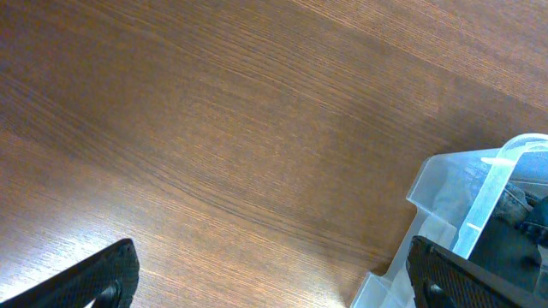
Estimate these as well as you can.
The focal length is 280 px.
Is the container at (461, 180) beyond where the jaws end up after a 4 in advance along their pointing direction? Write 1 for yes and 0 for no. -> 1
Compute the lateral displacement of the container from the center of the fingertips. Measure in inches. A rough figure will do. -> 8 right
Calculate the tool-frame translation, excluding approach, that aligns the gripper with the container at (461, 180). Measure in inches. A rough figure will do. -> 8 right / 3 down
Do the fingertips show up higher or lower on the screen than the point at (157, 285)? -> higher
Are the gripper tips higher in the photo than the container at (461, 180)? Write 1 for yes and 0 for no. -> 0
